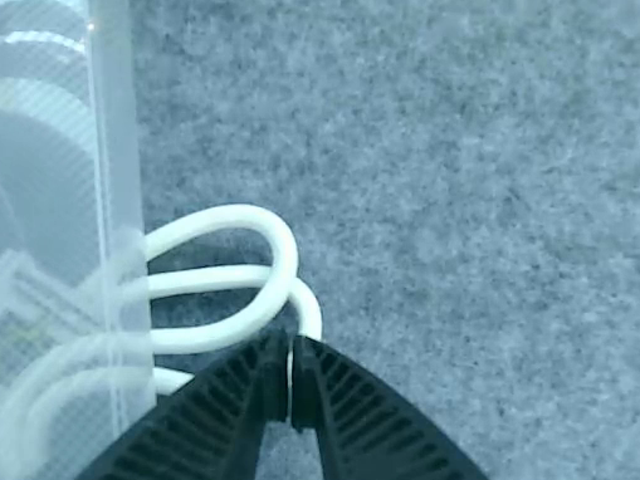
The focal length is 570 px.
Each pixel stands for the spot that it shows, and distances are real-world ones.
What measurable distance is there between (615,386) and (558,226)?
42 mm

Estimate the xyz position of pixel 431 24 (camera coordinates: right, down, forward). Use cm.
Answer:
(3.0, -5.8, 15.1)

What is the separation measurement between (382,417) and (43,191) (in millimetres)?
89

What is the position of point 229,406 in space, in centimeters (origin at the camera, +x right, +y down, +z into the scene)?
(-1.6, 3.0, 10.1)

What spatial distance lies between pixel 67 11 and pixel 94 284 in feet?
0.215

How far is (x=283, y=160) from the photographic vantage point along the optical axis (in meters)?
0.144

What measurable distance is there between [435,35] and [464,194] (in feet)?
0.143

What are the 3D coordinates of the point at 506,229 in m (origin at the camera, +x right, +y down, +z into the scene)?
(0.048, -0.003, 0.144)

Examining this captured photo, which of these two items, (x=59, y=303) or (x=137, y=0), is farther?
(x=137, y=0)

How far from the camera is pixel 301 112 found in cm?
14.6

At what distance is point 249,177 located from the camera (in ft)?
0.468

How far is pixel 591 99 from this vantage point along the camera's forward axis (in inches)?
5.93

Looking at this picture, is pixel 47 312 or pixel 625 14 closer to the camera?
pixel 47 312

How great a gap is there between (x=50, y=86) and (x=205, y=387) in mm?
80

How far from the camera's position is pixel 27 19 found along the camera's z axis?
13.4 cm

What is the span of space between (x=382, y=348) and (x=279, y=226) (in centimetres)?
3.9

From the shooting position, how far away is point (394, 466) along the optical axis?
0.280 feet

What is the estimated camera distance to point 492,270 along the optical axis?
142 mm

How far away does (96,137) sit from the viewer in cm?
13.2

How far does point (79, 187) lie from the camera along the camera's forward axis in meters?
0.130

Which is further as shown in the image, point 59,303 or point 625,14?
point 625,14
